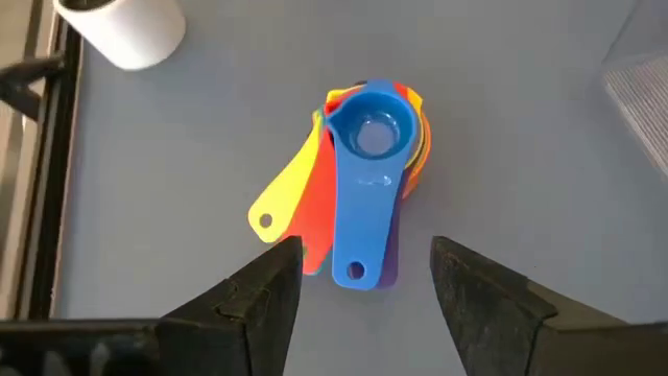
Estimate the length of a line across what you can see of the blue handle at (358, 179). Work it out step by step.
Physical size ≈ 13.2 cm
Opposite edges: (334, 278), (384, 80)
Apparent size = √((384 − 334)² + (278 − 80)²) = 204 px
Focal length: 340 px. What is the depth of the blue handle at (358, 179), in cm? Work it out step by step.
Distance from the camera = focal length × physical size / apparent size = 340 × 13.2 / 204 = 22.0 cm
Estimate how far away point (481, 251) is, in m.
0.248
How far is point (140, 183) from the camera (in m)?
0.315
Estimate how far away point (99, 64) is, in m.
0.384
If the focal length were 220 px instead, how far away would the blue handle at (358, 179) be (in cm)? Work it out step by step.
Distance from the camera = focal length × physical size / apparent size = 220 × 13.2 / 204 = 14.2 cm
